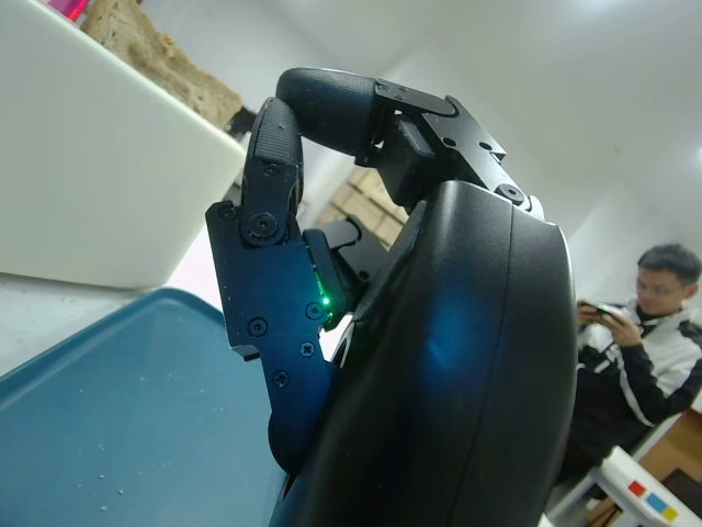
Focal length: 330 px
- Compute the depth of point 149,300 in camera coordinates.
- ~28.1 cm
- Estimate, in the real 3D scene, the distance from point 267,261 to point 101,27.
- ~24.1 cm
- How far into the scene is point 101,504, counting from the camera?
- ~14.7 cm
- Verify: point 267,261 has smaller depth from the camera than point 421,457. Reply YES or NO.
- NO
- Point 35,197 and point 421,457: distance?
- ~25.7 cm
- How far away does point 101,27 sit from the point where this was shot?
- ~20.8 cm
